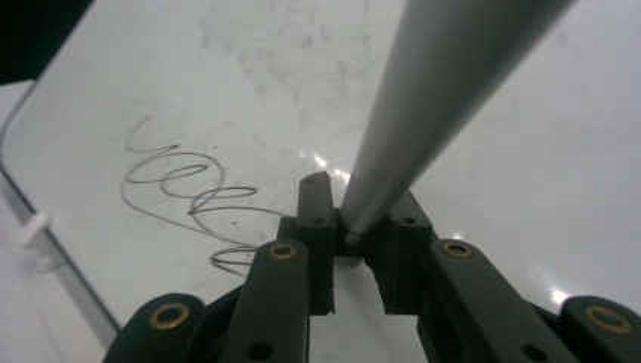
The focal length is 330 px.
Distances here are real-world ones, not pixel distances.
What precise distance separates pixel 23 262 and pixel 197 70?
16.7 centimetres

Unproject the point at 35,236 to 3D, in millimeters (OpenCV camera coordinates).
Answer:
(-163, 32, 187)

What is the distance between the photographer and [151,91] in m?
0.19

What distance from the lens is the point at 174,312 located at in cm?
5.8

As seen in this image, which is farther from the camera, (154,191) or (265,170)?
(154,191)

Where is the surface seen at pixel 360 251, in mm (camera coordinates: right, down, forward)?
(12, 20, 94)

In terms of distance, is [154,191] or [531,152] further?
[154,191]

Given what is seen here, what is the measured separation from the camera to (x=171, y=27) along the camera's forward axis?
20.5 cm

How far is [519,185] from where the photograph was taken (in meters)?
0.11

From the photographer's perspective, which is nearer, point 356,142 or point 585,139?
point 585,139

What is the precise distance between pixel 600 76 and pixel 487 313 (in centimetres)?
10.3

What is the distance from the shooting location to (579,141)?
0.10 m

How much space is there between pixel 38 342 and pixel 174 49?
0.579 feet

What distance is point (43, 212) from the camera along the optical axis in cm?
19.2

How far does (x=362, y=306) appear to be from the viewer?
113 millimetres

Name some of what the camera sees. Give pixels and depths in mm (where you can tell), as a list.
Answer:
- marker [422,114]
- scribble [188,188]: 159 mm

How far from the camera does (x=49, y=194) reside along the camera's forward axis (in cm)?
20.1

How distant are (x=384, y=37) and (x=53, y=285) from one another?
23.3 cm
